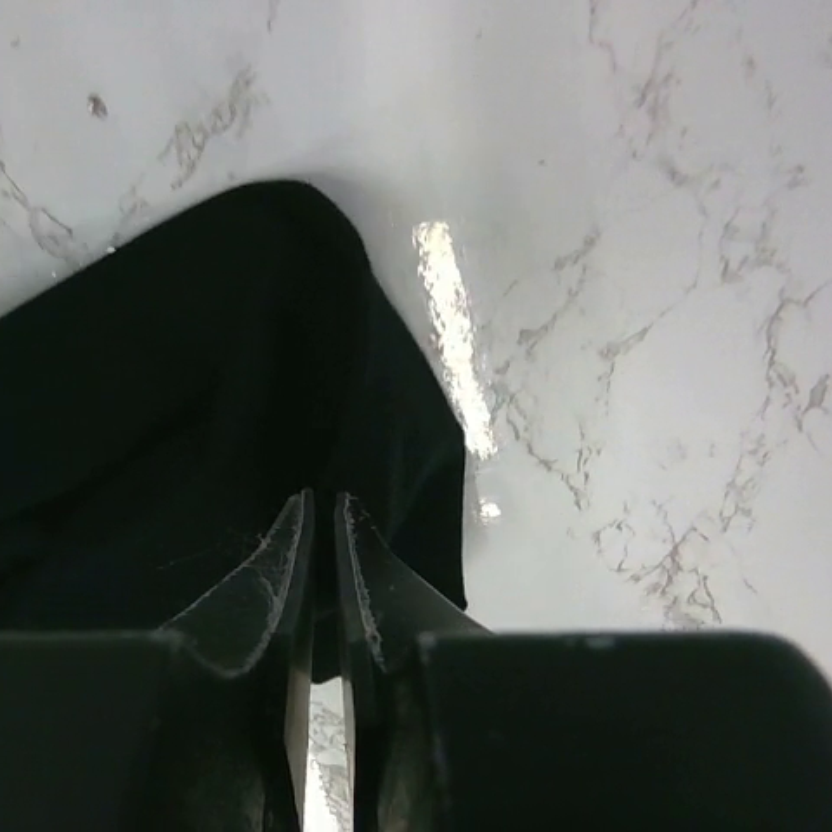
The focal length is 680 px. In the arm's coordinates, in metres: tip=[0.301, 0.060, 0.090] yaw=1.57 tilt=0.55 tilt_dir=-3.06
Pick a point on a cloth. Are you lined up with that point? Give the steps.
Cloth: at (87, 460)
Where the gripper would land: (335, 427)
Gap right in the picture ≈ -0.075 m
Gap up in the picture ≈ -0.010 m
Picture right, in the arm's axes = (cos(yaw), sin(yaw)) = (cos(1.57), sin(1.57)) = (0.001, 1.000)
Picture up, in the arm's axes = (-sin(yaw), cos(yaw)) = (-1.000, 0.001)
Move = gap right * picture right + gap up * picture up = -0.075 * (0.001, 1.000) + (-0.010) * (-1.000, 0.001) = (0.010, -0.075) m
Goal = tip + move = (0.301, 0.060) + (0.010, -0.075) = (0.311, -0.015) m
Distance to move = sqrt(0.010^2 + (-0.075)^2) = 0.076 m
Lined up (within 0.02 m)? 0.076 >= 0.02, so no
